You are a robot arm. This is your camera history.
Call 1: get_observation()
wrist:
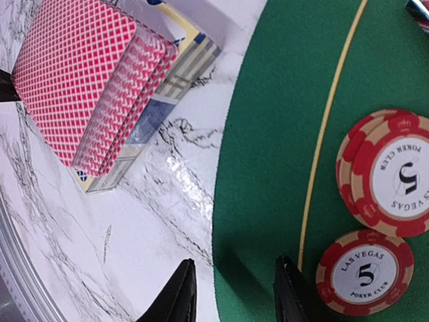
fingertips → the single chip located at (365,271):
5.1 centimetres
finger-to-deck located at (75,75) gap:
10.1 centimetres
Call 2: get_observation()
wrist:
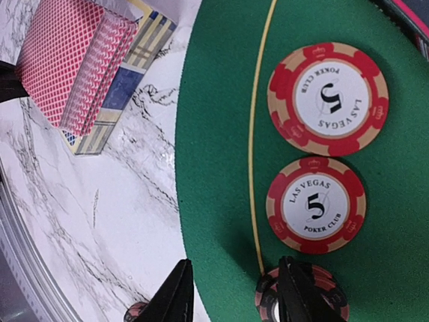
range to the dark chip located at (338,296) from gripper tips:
4.5 centimetres
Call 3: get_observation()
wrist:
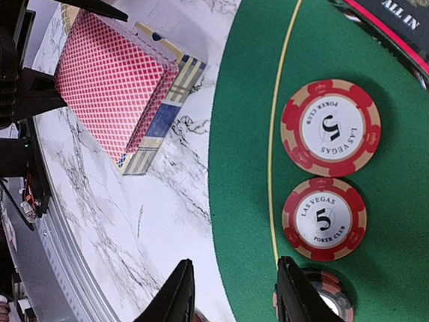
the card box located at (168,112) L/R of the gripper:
Left
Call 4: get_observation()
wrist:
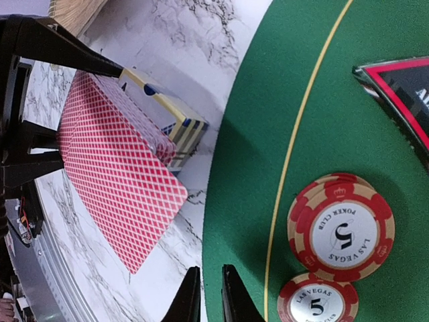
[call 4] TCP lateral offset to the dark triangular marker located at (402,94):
Right 7.1 centimetres
